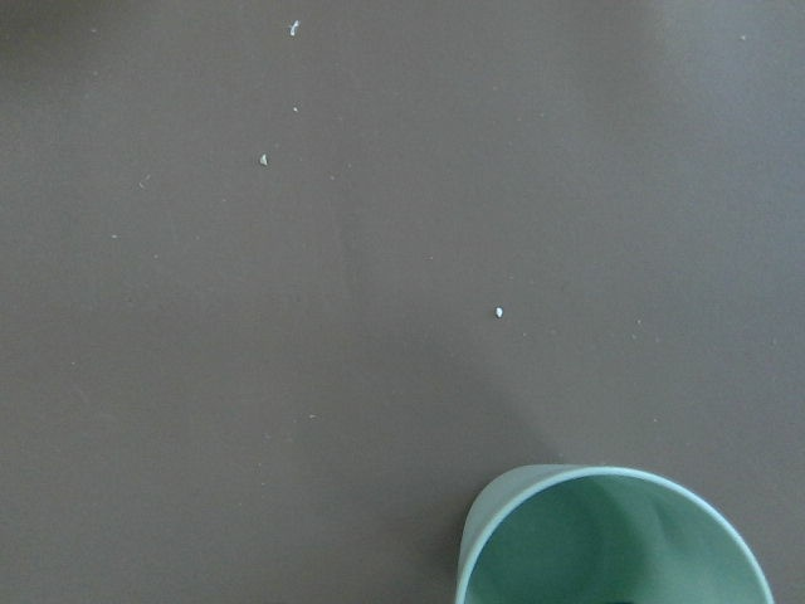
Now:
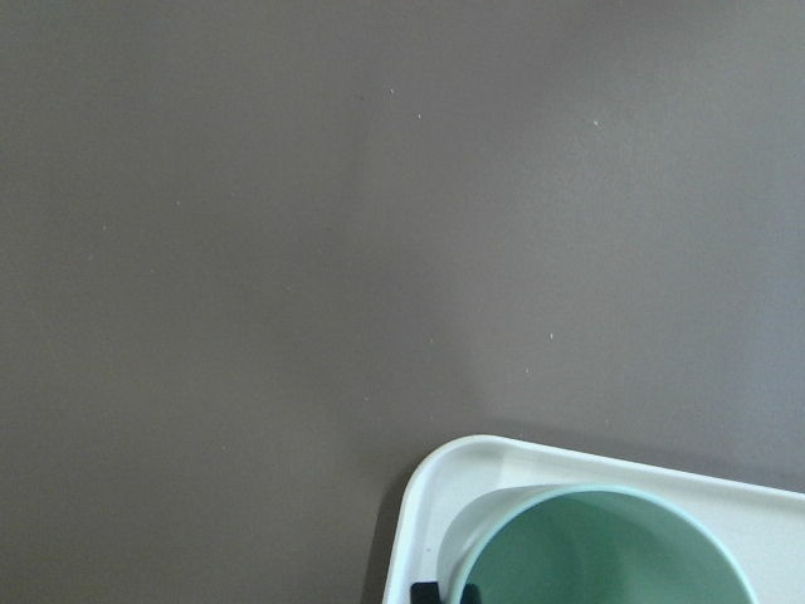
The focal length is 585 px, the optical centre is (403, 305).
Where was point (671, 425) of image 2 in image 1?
out of view
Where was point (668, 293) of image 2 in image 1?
out of view
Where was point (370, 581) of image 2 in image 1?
out of view
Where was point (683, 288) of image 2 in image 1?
out of view
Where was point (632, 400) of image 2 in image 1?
out of view
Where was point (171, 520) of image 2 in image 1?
out of view
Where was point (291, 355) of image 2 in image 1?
out of view
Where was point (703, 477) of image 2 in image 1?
out of view
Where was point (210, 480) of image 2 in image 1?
out of view
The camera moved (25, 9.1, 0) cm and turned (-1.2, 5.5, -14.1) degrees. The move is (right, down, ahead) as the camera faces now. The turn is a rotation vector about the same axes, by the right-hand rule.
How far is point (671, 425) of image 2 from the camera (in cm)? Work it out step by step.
Match in image 1: out of view, so can't triangulate
Depth by eye ≈ 26.1 cm
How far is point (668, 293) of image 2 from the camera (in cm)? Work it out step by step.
Match in image 1: out of view, so can't triangulate
Depth by eye ≈ 26.8 cm
